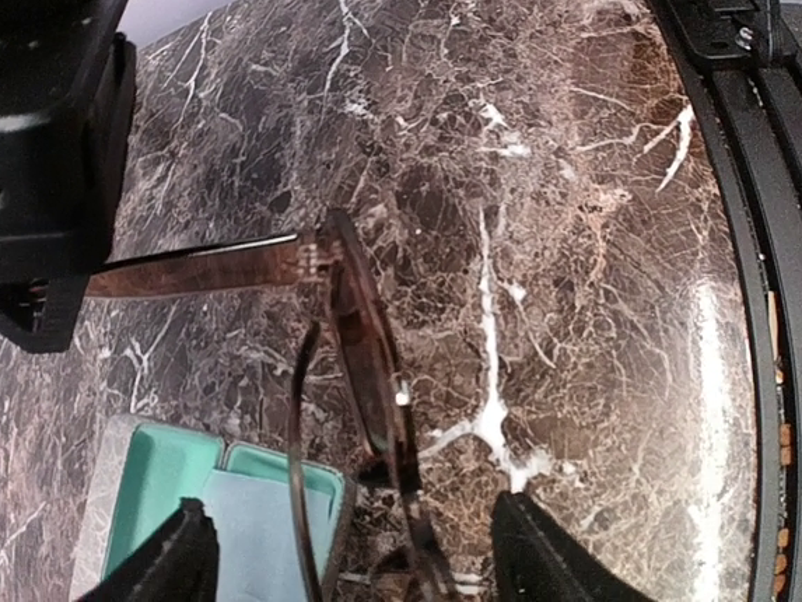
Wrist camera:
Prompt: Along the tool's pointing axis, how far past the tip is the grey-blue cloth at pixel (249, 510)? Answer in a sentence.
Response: The approach depth from the fingertips to the grey-blue cloth at pixel (249, 510) is about 75 mm.

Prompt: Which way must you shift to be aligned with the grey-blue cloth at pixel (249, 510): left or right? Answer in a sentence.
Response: From the hand's current position, the grey-blue cloth at pixel (249, 510) is to the left.

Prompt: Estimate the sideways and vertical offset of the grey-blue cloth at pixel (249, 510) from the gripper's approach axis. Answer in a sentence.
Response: Aligning the claw with the grey-blue cloth at pixel (249, 510) in the gripper's own frame takes 47 mm left and 97 mm down.

